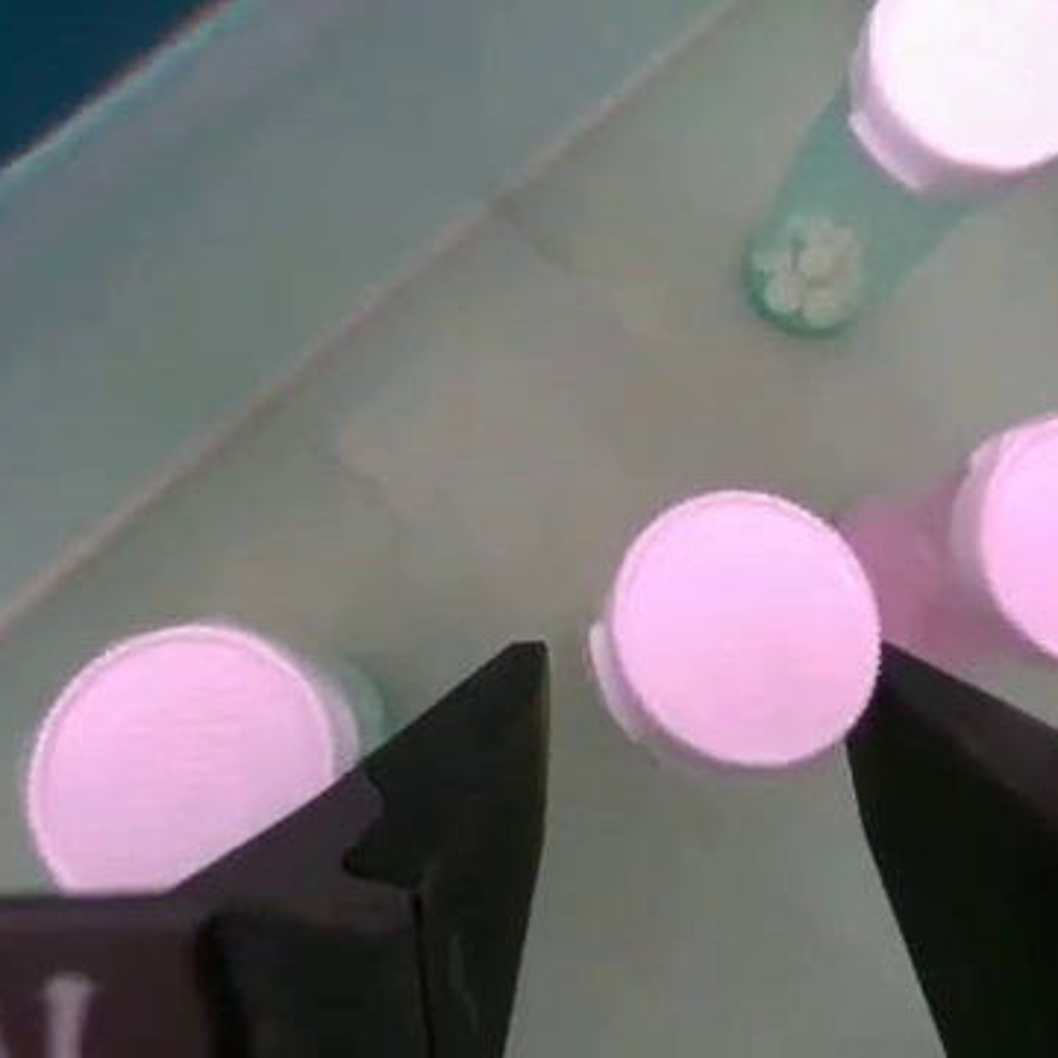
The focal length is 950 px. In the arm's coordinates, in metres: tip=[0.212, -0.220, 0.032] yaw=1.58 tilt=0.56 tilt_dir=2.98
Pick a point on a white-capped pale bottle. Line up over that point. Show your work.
White-capped pale bottle: pixel (733, 624)
Where the gripper would land: (714, 693)
Error right in the image ≈ -0.003 m
Error up in the image ≈ 0.005 m
Image right, in the arm's axes = (cos(yaw), sin(yaw)) = (cos(1.58), sin(1.58)) = (-0.009, 1.000)
Image up, in the arm's axes = (-sin(yaw), cos(yaw)) = (-1.000, -0.009)
Move = error right × image right + error up × image up = -0.003 × (-0.009, 1.000) + 0.005 × (-1.000, -0.009) = (-0.005, -0.003) m
Target = tip + move = (0.212, -0.220) + (-0.005, -0.003) = (0.207, -0.223) m
Distance to move = √((-0.005)² + (-0.003)²) = 0.006 m
Lined up before the move (within 0.02 m)? 0.006 < 0.02, so yes
